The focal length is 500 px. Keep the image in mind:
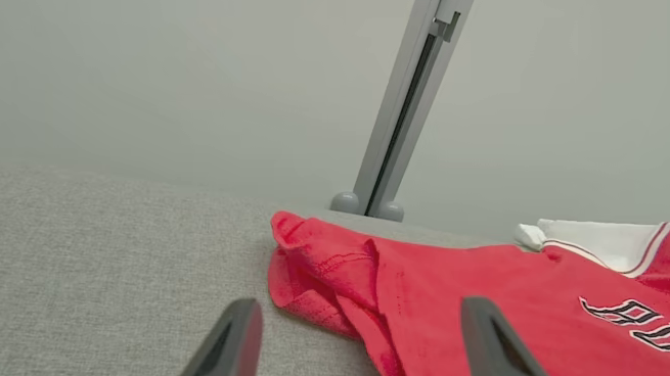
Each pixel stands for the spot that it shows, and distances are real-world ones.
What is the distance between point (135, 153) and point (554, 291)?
540mm

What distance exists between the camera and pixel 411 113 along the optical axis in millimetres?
706

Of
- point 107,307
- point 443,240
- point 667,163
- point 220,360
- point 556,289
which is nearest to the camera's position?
point 220,360

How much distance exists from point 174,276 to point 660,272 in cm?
40.1

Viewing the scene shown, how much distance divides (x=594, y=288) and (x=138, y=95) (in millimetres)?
545

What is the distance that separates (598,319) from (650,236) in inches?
7.43

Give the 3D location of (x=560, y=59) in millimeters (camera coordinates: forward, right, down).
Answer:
(686, 301, -170)

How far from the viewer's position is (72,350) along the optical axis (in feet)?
0.644

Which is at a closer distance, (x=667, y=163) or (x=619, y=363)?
(x=619, y=363)

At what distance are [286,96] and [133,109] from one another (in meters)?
0.185

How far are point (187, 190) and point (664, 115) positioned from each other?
71.4cm

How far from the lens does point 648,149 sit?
76.6 centimetres

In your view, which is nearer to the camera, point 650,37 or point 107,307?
point 107,307

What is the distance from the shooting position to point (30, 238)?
259 millimetres

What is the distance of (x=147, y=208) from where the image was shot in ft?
1.066

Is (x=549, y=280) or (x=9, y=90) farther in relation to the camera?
(x=9, y=90)

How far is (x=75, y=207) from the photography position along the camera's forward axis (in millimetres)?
300

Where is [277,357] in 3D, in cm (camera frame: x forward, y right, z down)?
(21.8, -2.6, 7.6)

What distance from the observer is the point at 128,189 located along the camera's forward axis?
1.143ft

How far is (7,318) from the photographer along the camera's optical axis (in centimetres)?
20.4

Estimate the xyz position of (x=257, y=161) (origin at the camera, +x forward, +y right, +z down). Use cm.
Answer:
(70.0, -10.3, -3.2)

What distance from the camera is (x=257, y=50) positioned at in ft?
2.091

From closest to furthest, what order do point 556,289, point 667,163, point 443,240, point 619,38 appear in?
point 556,289, point 443,240, point 619,38, point 667,163
